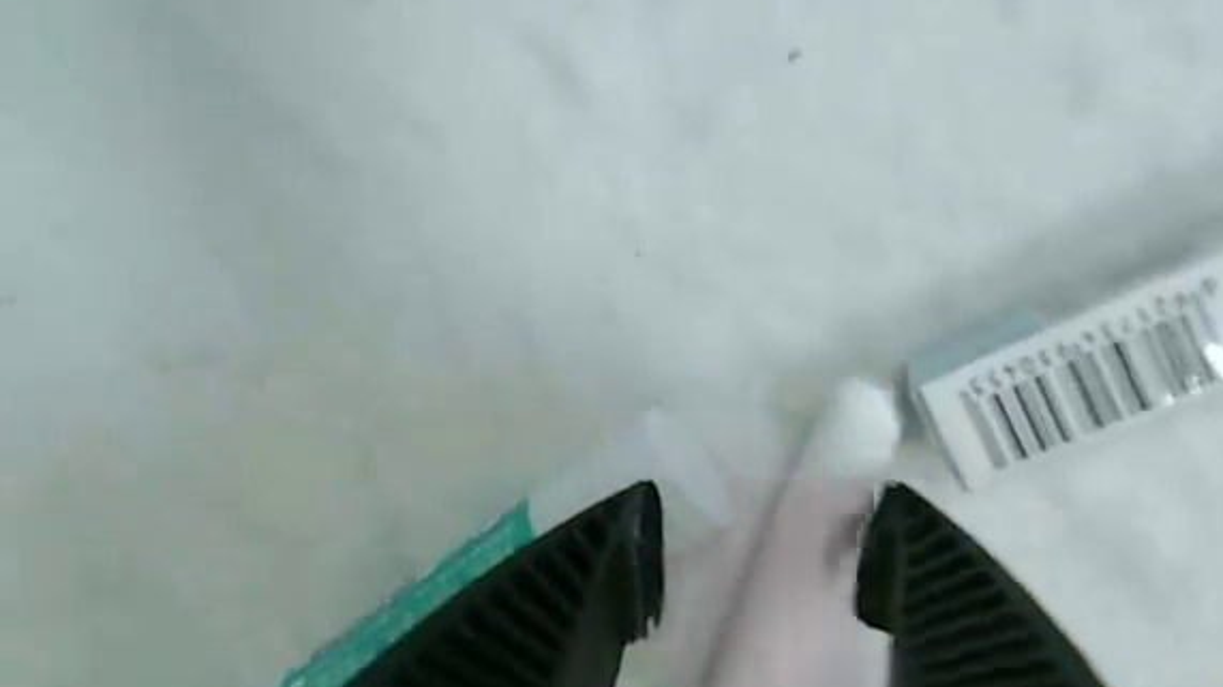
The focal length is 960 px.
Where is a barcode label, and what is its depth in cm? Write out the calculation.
Pixel: (1136, 367)
Edges: (1077, 338), (1112, 423)
Size in the image = √((1112 − 1077)² + (423 − 338)²) = 92 px
Actual size ≈ 1.3 cm
Depth = focal length × actual size / size in the image = 960 × 1.3 / 92 = 13.6 cm
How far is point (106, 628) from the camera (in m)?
0.171
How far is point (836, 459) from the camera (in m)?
0.140
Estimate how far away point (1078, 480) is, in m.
0.137
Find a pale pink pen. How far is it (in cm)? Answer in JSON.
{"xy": [750, 679], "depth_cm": 15.0}
